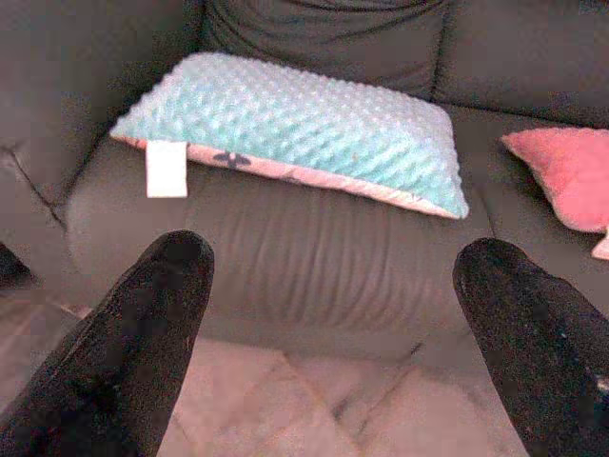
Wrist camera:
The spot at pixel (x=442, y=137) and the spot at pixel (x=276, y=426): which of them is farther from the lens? the spot at pixel (x=276, y=426)
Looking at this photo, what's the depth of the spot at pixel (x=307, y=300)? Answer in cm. 49.8 cm
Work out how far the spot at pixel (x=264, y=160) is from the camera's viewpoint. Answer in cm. 47.6 cm
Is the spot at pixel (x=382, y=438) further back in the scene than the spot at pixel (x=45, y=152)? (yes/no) yes
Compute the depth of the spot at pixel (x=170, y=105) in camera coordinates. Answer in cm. 46.3 cm
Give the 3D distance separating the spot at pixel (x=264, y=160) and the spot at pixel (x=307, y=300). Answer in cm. 18.5 cm
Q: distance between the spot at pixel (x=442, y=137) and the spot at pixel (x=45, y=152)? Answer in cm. 47.3 cm
